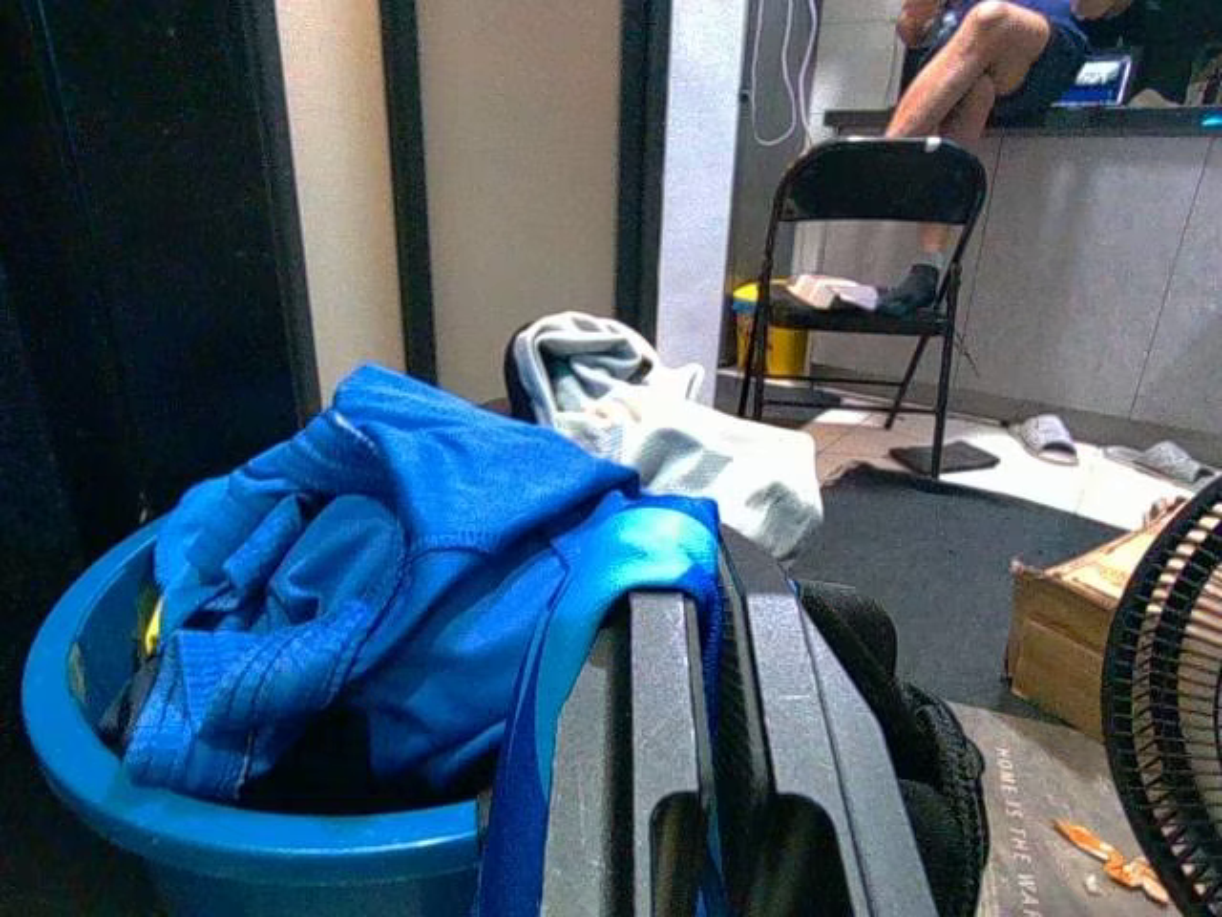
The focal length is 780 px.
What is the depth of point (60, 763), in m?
0.249
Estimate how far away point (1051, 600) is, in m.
1.018
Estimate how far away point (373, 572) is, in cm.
28.5
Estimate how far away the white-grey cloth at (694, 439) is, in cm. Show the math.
Physical size ≈ 17.1 cm
Edge pixels: (515, 336), (821, 512)
Apparent size = √((821 − 515)² + (512 − 336)²) = 353 px
Depth = focal length × physical size ÷ apparent size = 780 × 17.1 ÷ 353 = 37.8 cm
